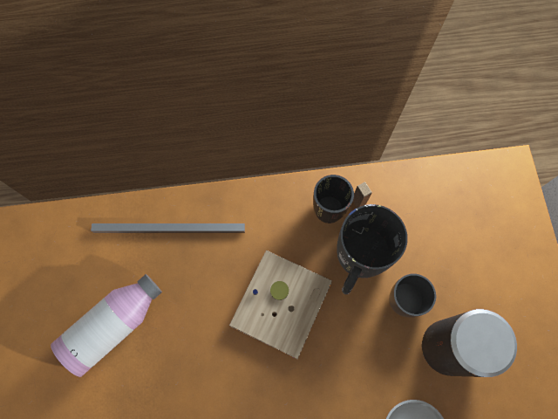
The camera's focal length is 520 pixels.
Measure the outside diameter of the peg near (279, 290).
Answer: 0.023 meters.
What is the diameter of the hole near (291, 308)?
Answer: 0.008 meters.
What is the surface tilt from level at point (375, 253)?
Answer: 0 degrees.
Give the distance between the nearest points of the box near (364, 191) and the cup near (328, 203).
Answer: 0.009 meters.
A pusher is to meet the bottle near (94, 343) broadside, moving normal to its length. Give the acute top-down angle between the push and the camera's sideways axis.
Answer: 48 degrees.
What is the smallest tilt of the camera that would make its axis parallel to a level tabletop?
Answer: 73 degrees.
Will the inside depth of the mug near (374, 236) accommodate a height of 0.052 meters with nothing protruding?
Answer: Yes.
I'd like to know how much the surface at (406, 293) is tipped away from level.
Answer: 0 degrees.
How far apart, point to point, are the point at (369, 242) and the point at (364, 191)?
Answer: 0.072 meters.
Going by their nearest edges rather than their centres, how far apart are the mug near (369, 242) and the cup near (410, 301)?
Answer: 0.017 meters.
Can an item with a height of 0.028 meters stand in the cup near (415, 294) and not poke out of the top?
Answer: Yes.
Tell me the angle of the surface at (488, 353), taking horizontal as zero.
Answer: 0 degrees.
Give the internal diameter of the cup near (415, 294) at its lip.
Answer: 0.045 meters.
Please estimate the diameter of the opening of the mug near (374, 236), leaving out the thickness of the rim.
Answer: 0.072 meters.
